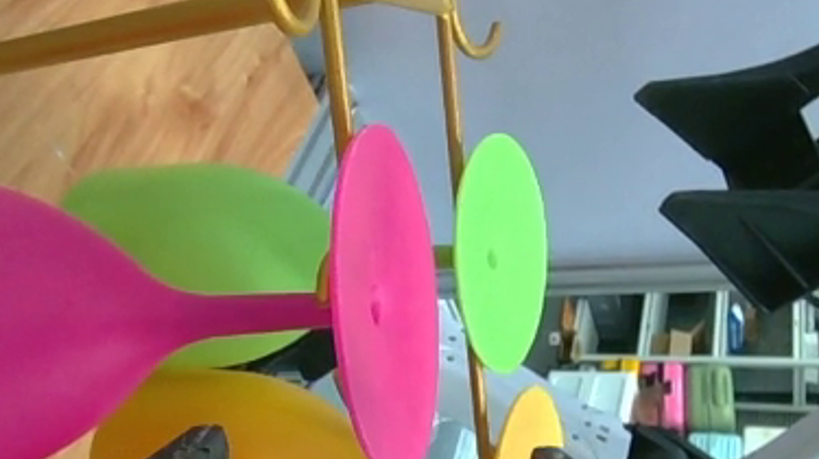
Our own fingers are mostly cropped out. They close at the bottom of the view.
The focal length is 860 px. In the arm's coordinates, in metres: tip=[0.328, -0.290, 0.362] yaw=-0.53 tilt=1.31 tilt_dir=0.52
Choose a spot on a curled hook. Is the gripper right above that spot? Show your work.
Curled hook: at (300, 20)
Going straight down, the gripper lands at: (8, 430)
Gap right in the picture ≈ -0.001 m
Gap up in the picture ≈ 0.081 m
Picture right, in the arm's axes = (cos(yaw), sin(yaw)) = (cos(-0.53), sin(-0.53)) = (0.863, -0.506)
Picture up, in the arm's axes = (-sin(yaw), cos(yaw)) = (0.506, 0.863)
Move = gap right × picture right + gap up × picture up = -0.001 × (0.863, -0.506) + 0.081 × (0.506, 0.863) = (0.040, 0.070) m
Target = tip + move = (0.328, -0.290) + (0.040, 0.070) = (0.368, -0.220) m
Distance to move = √(0.040² + 0.070²) = 0.081 m
Lined up (within 0.02 m)? 0.081 ≥ 0.02, so no
